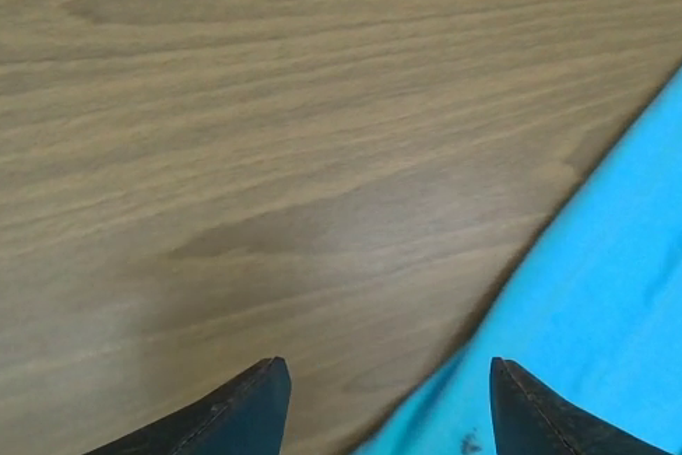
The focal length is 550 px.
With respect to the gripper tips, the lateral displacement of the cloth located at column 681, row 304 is 15 centimetres right.
